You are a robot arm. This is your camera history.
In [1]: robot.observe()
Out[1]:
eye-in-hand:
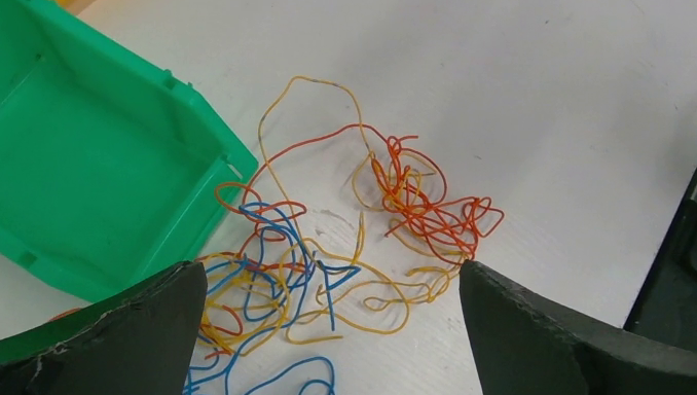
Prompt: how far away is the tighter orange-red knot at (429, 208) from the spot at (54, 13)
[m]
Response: About 0.263 m, straight-line.

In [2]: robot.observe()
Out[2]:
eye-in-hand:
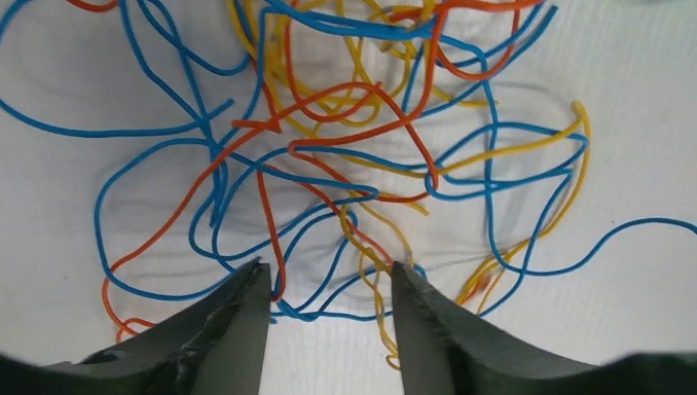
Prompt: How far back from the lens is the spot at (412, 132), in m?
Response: 0.160 m or so.

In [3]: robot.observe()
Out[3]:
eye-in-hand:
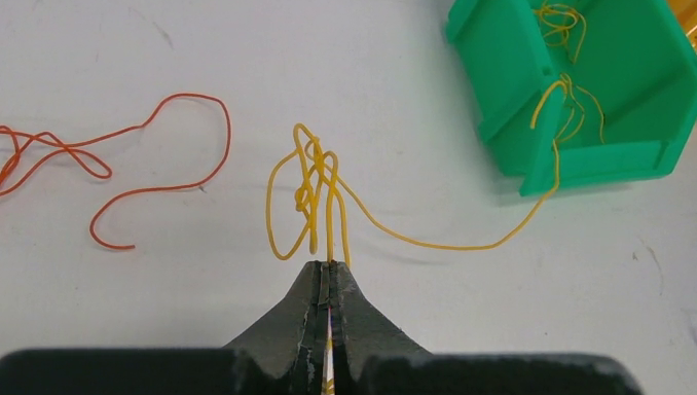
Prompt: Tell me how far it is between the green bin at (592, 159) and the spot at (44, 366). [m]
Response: roughly 0.323 m

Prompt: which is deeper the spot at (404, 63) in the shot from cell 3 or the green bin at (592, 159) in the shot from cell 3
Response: Looks like the spot at (404, 63) in the shot from cell 3.

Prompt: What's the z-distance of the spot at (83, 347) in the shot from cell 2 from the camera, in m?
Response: The camera is 0.181 m from the spot at (83, 347) in the shot from cell 2.

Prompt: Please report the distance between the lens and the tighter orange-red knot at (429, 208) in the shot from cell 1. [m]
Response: About 0.335 m.

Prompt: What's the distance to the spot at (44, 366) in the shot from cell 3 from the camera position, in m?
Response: About 0.031 m from the camera.

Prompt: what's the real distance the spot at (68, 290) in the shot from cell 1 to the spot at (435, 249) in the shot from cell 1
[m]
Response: I'd say 0.235 m.

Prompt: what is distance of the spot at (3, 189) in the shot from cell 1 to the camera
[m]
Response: Estimated at 0.275 m.

